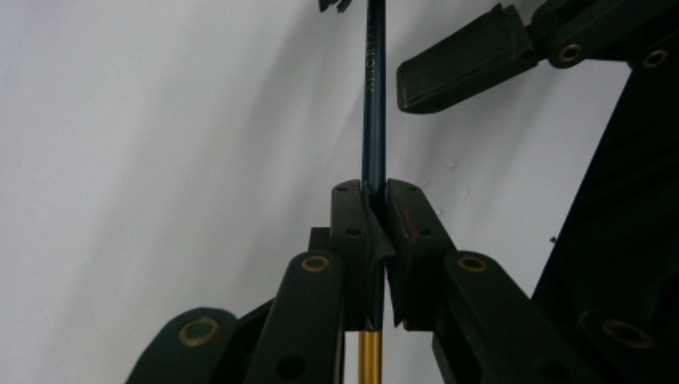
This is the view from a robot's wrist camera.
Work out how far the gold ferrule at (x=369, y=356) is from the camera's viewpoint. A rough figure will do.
Around 3 in

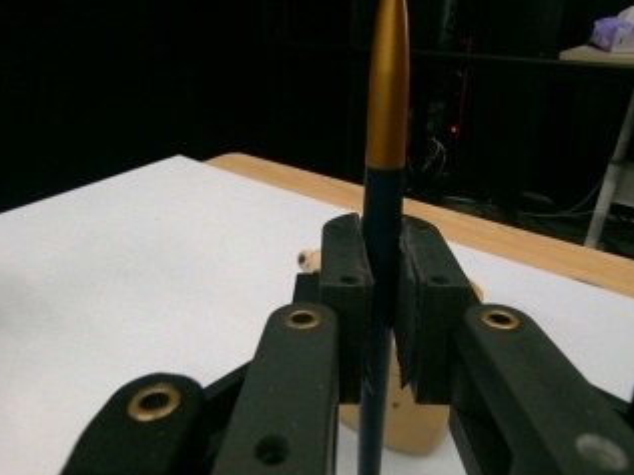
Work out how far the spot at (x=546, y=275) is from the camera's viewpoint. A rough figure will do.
Around 13 in

